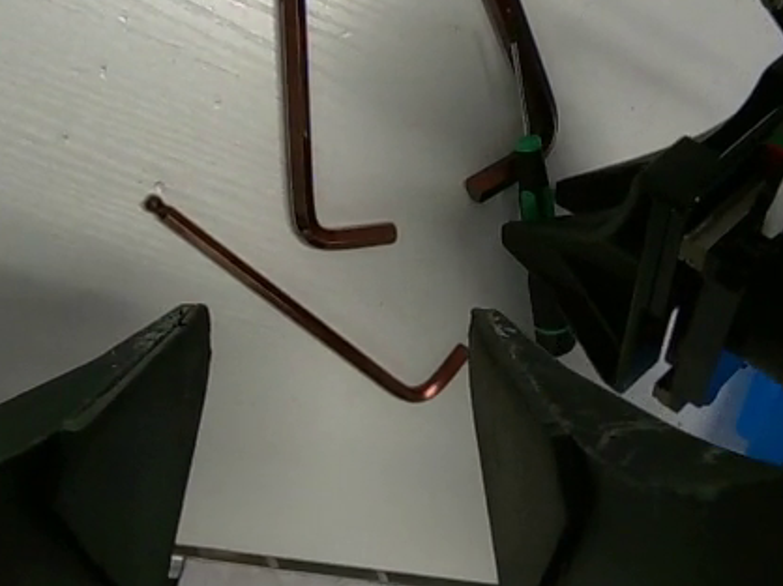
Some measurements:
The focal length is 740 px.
Work out how far left or right the hex key at pixel (178,223) is from the claw. Round it. Say it as you would aloud.
Answer: six centimetres left
Looking down the gripper's axis, how far ahead of the tips is the hex key at pixel (178,223)? Round it. Say it as you would aloud.
Answer: nine centimetres
